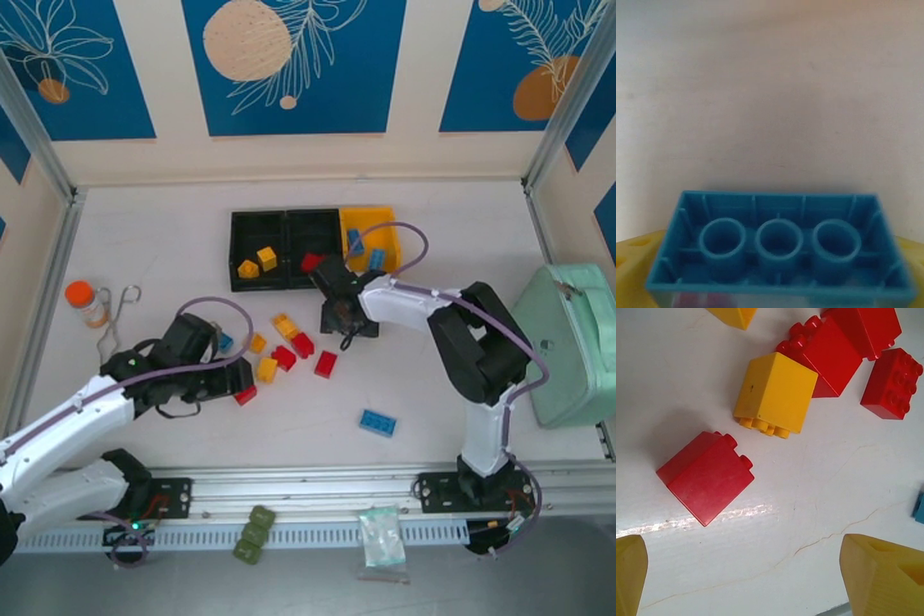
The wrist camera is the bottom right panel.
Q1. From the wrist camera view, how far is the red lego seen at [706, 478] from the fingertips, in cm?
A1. 5.5 centimeters

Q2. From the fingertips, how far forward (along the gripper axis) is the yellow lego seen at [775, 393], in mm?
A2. 83 millimeters

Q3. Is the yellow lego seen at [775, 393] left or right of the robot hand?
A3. right

